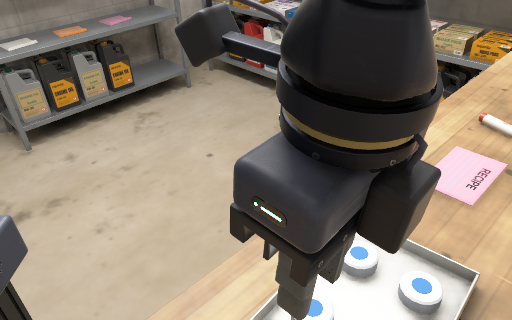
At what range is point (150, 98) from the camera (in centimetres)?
290.7

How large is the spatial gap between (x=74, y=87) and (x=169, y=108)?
1.982 feet

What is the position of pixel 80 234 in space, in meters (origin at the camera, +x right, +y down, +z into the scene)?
(-0.773, 0.328, 1.778)

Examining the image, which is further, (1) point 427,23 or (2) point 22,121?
(2) point 22,121

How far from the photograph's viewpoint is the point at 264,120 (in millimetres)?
2568

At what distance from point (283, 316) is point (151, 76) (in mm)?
2676

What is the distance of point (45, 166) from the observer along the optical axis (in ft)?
7.330

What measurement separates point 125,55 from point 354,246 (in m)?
2.475

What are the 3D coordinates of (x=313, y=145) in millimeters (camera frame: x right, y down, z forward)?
(24, -6, 167)

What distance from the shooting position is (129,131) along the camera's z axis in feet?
8.271

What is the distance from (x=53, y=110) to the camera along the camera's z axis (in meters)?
2.470

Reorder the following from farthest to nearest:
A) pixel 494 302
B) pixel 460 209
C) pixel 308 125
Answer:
pixel 460 209 > pixel 494 302 > pixel 308 125

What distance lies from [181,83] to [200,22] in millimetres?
3005

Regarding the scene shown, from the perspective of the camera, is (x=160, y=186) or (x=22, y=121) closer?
(x=160, y=186)

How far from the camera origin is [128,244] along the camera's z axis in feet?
5.629

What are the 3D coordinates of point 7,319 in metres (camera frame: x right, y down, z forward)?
(-0.501, 0.322, 0.814)

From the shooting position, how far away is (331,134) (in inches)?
6.35

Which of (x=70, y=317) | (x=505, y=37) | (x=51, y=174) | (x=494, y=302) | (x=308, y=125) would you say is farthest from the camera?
(x=51, y=174)

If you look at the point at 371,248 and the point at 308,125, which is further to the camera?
the point at 371,248

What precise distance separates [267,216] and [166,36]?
320.8 centimetres

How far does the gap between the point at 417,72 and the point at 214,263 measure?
1.554 m

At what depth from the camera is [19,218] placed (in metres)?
1.883

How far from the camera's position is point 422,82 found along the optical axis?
5.58 inches
